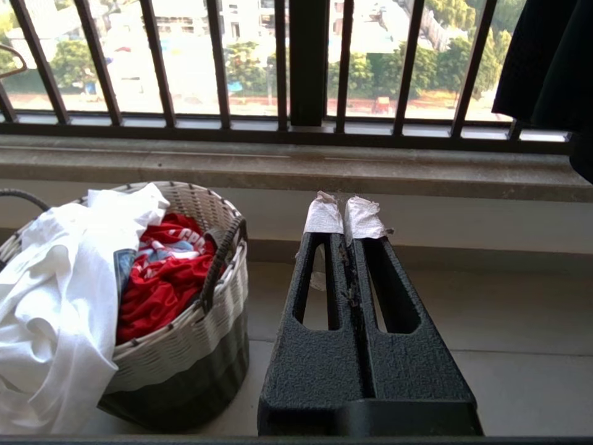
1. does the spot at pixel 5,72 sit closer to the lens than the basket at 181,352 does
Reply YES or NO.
NO
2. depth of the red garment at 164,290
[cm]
The depth is 53.6 centimetres.
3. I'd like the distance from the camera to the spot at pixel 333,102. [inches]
That's 37.8 inches.
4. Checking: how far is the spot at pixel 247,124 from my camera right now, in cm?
About 97.0 centimetres from the camera.
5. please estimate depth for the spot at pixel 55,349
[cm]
That's 45.2 centimetres.
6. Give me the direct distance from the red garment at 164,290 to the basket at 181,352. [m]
About 0.091 metres.
